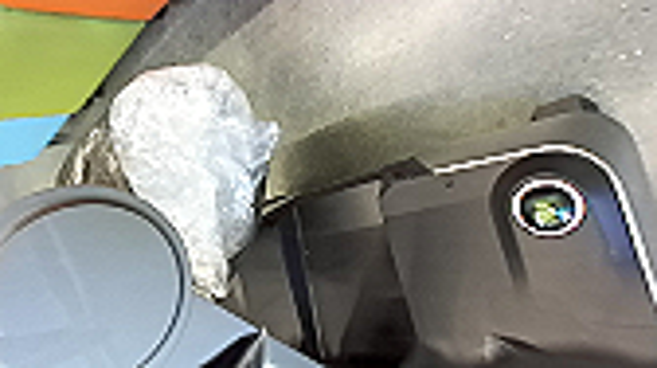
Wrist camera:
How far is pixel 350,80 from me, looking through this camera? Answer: 71.1 centimeters.
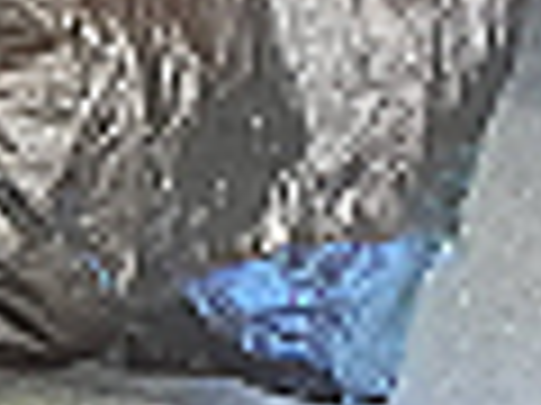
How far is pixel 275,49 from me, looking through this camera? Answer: 34.9 centimeters.
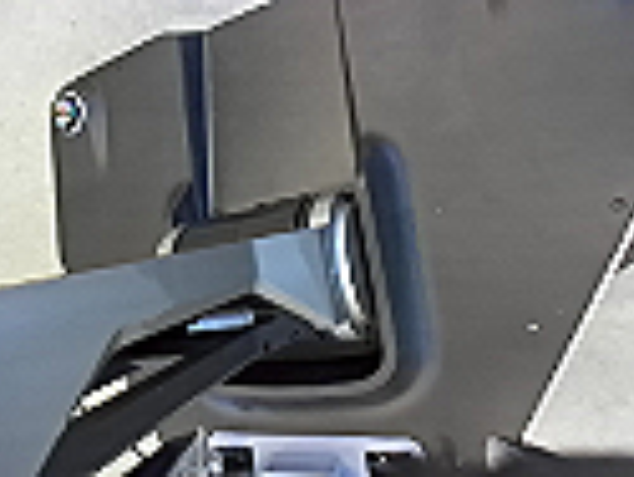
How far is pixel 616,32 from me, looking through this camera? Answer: 35.6 centimeters.
